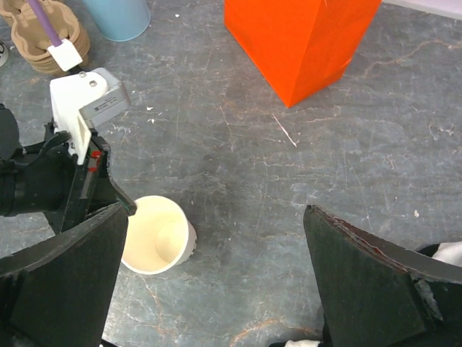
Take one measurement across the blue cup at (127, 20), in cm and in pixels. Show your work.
Actual size ≈ 9.7 cm
Edge pixels: (94, 20), (149, 20)
Size in pixels = 149 - 94 = 55 px
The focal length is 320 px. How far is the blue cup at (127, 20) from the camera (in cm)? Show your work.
Distance from the camera = focal length * actual size / size in pixels = 320 * 9.7 / 55 = 56.4 cm
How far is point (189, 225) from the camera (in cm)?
35.9
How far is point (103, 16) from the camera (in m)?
0.536
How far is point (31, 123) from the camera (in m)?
0.547
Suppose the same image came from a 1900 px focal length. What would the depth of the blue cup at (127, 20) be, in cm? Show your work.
Distance from the camera = focal length * actual size / size in pixels = 1900 * 9.7 / 55 = 335.1 cm
